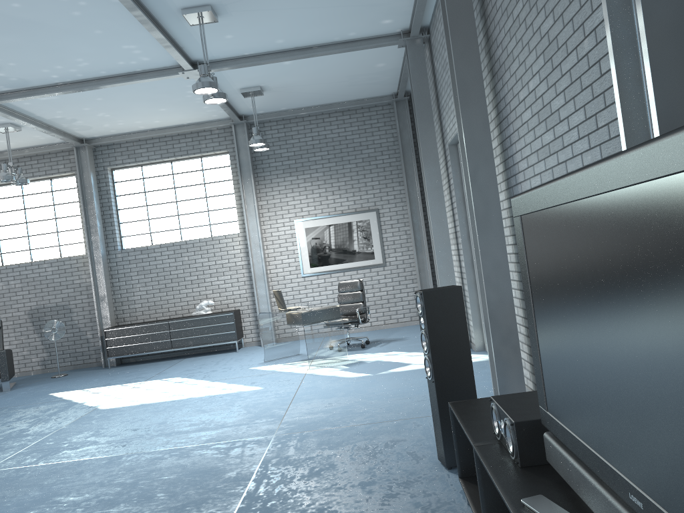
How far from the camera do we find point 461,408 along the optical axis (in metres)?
2.87

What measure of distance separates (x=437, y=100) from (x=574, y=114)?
4.56m

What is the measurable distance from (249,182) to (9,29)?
4801 mm

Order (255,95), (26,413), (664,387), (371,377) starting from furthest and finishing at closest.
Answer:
(255,95), (26,413), (371,377), (664,387)

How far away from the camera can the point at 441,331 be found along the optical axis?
135 inches

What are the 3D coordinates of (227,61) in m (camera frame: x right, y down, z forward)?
(-1.44, -2.46, 7.46)

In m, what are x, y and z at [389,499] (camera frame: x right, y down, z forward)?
(0.25, 1.28, 3.13)

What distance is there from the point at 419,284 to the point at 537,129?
6.53 m

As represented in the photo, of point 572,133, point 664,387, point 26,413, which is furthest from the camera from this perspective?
point 26,413

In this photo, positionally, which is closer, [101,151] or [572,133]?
[572,133]

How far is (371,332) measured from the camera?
1009 centimetres

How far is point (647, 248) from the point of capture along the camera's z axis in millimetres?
1050

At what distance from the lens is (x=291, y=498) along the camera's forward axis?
3.32 meters

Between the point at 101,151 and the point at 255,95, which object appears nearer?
the point at 255,95

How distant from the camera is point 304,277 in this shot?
10442 millimetres

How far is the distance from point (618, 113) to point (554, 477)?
1184 millimetres

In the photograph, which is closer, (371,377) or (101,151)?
(371,377)

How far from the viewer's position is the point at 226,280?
10.5 meters

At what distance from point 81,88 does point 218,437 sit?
16.5 ft

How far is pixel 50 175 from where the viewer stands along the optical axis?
1062 centimetres

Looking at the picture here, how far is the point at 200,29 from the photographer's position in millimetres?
6065

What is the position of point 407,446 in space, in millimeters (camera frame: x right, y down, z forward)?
(438, 1264, 3939)

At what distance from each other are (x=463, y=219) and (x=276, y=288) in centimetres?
442
